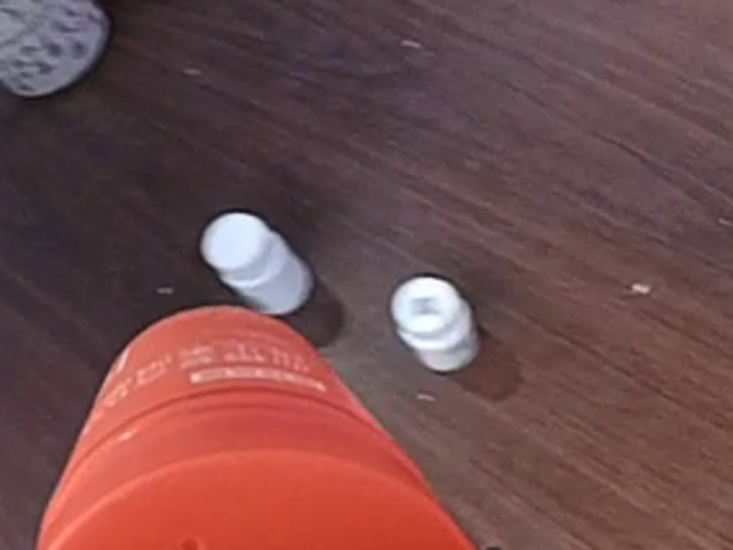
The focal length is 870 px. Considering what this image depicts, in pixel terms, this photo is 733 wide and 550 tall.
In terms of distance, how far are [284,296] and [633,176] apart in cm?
18.7

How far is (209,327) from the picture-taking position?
0.152 metres

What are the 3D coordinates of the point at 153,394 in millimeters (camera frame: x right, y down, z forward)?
(-27, 16, 111)

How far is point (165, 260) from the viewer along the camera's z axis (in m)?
0.492

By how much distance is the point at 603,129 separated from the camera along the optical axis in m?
0.446

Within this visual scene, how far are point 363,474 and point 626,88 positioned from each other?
1.344ft

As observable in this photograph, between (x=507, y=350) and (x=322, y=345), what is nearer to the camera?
(x=507, y=350)

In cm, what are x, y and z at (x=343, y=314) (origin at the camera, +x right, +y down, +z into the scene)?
(-1.2, 2.0, 44.6)

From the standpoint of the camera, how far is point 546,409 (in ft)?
1.297

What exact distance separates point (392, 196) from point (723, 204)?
0.175 metres

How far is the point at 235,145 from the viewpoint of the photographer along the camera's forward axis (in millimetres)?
514

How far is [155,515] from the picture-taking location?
0.081 meters

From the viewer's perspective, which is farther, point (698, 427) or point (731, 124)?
point (731, 124)

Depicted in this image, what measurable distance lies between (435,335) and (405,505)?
0.957 feet

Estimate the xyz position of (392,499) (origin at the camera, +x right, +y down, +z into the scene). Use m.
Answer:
(0.003, 0.023, 0.086)

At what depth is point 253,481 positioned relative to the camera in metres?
0.083

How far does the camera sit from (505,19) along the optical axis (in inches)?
19.49

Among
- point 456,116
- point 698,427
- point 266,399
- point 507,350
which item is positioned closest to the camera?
point 266,399

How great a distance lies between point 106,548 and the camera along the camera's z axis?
80 millimetres

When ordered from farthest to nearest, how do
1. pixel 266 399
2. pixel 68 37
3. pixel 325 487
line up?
pixel 68 37 > pixel 266 399 > pixel 325 487

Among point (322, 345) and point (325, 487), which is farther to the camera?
point (322, 345)

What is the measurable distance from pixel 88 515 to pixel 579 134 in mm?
406

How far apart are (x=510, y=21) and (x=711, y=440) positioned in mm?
264
